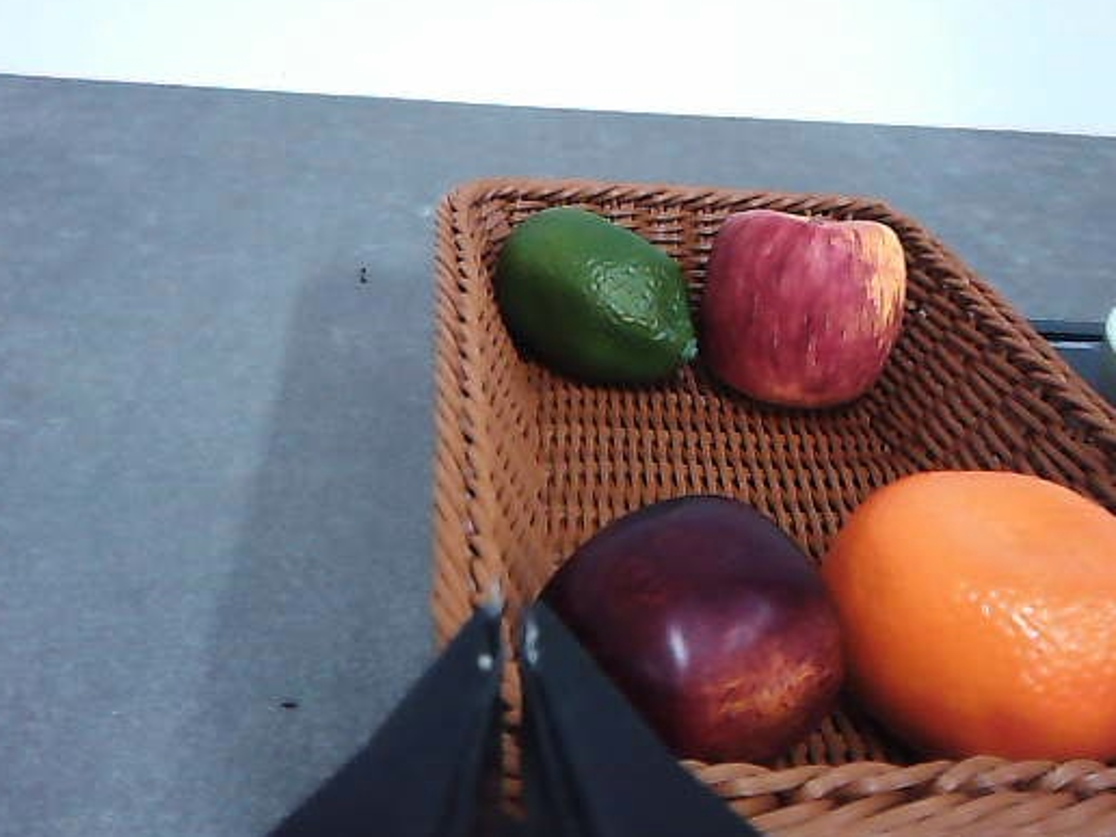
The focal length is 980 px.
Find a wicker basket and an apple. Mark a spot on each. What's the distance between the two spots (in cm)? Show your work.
Wicker basket: pixel (543, 455), depth ≈ 33.4 cm
Apple: pixel (803, 301), depth ≈ 33.2 cm
Offset across the image ≈ 10.2 cm
Depth offset = 33.4 - 33.2 = 0.2 cm
Straight-line distance = sqrt(offset across the image^2 + depth offset^2) = sqrt(10.2^2 + 0.2^2) = 10.2 cm
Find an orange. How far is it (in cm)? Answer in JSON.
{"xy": [1008, 617], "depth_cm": 20.8}
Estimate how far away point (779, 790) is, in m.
0.170
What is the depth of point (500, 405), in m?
0.297
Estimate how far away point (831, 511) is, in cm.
32.5
